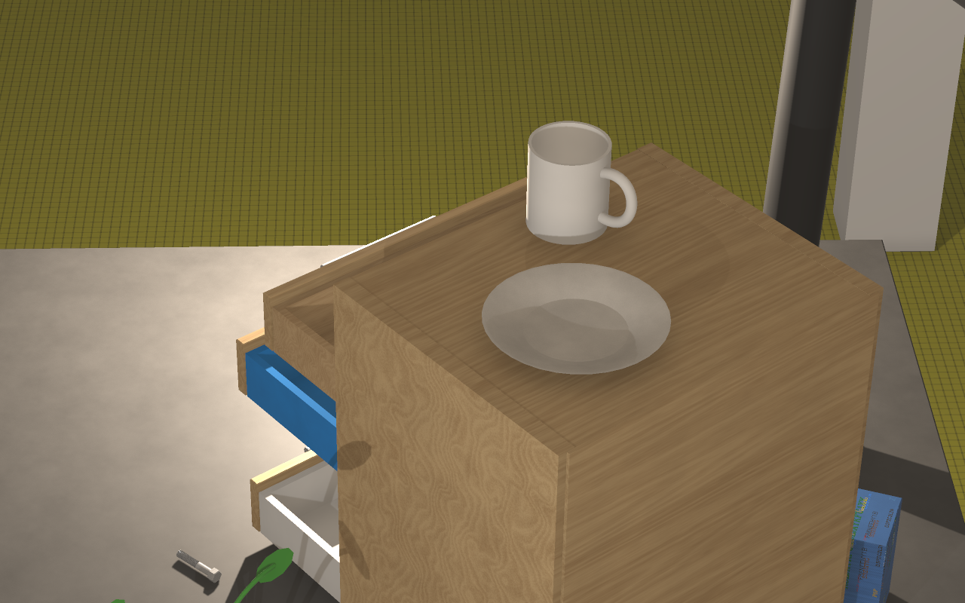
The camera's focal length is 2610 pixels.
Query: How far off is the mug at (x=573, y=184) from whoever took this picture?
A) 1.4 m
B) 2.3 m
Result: B
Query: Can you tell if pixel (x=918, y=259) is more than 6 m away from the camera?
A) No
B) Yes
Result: A
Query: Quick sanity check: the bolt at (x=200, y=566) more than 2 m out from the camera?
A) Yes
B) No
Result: A
